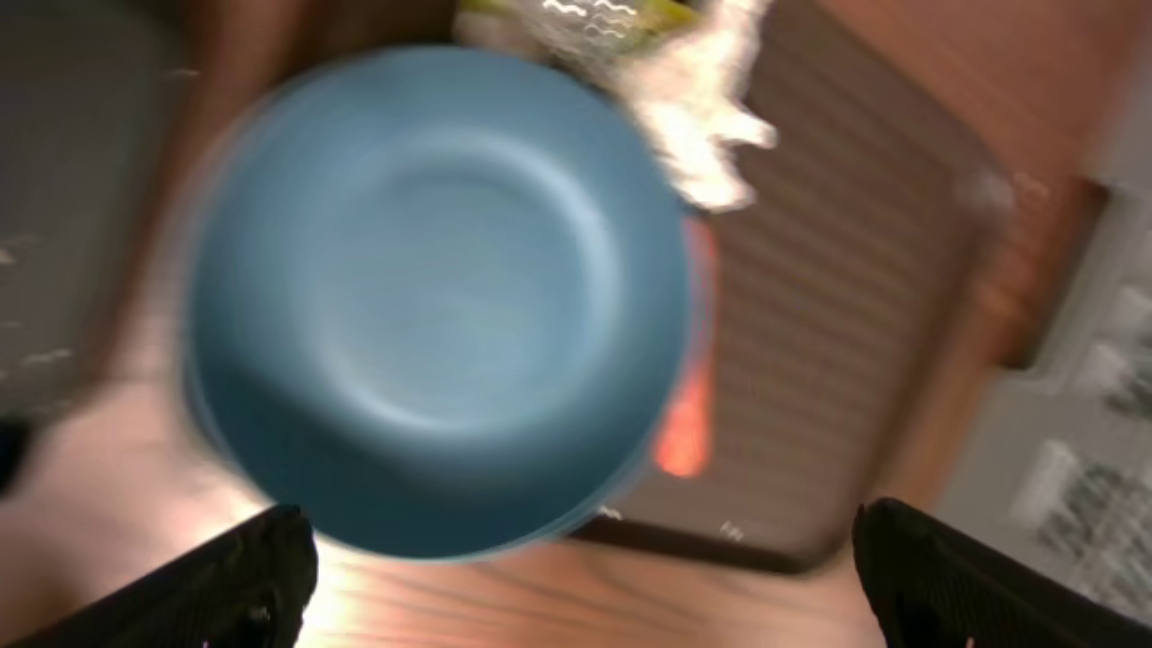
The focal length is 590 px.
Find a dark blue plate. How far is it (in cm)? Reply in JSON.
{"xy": [438, 339], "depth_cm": 26.8}
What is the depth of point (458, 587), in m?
0.305
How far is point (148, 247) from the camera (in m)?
0.221
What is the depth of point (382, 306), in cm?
25.5
